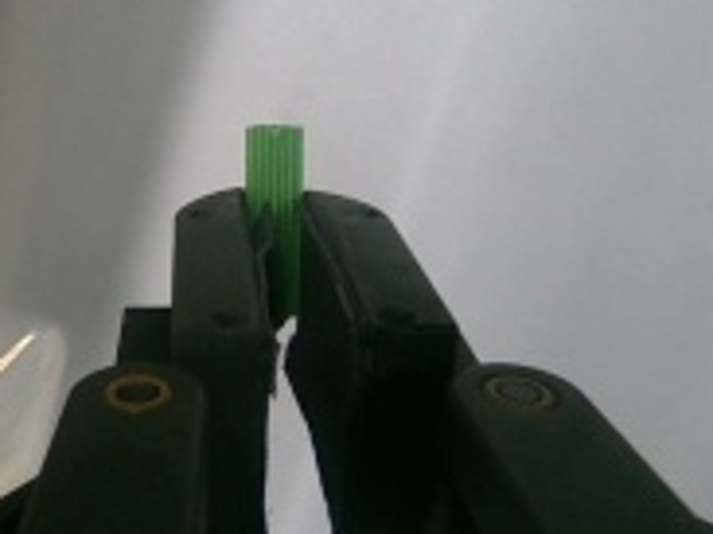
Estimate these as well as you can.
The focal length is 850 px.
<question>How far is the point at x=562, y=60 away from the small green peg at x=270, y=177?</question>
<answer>Roughly 191 mm.</answer>
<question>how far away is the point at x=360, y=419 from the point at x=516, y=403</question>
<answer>Roughly 15 mm.</answer>
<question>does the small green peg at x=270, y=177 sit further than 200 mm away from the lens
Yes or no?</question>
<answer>No.</answer>
